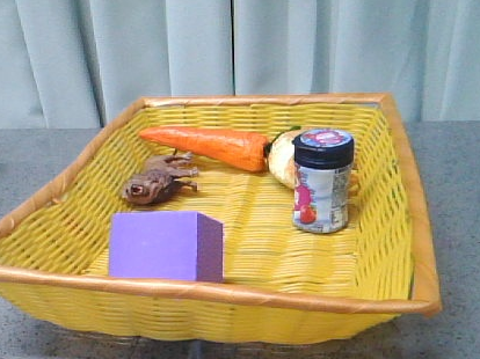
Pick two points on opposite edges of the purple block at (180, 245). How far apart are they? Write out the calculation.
True size ≈ 7.8 cm
Endpoints: (110, 242), (223, 247)
Size in pixels = √((223 - 110)² + (247 - 242)²) = 113 px
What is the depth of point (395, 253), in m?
0.370
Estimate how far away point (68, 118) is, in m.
0.835
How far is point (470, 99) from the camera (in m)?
0.719
